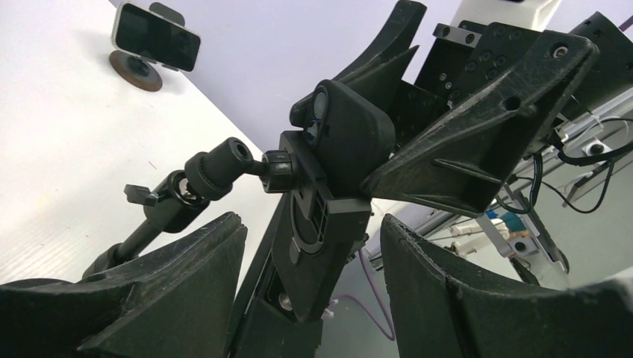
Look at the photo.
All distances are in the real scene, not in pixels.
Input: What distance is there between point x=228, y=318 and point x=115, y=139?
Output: Approx. 43.2 cm.
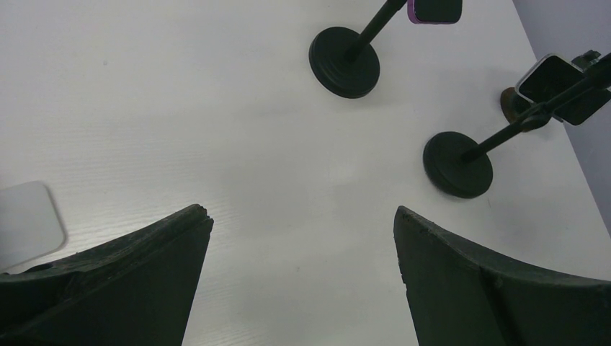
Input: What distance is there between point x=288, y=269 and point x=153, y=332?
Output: Approx. 26.4 cm.
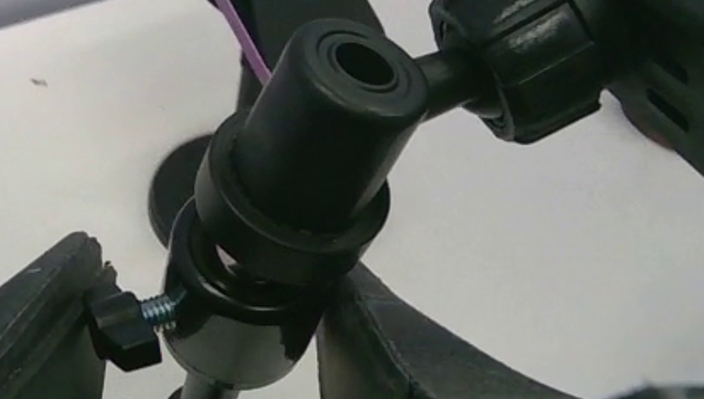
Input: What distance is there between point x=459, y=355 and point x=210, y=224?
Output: Approx. 3.6 cm.
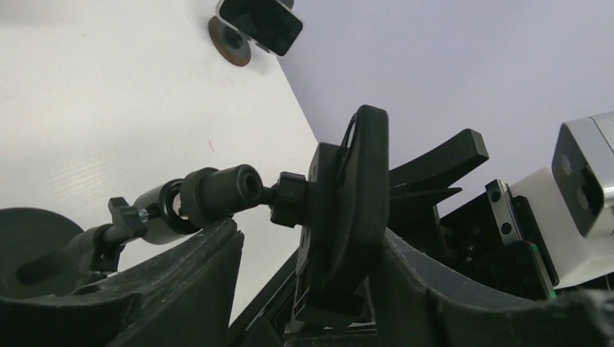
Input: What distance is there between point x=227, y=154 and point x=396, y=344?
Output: Approx. 47.1 cm.
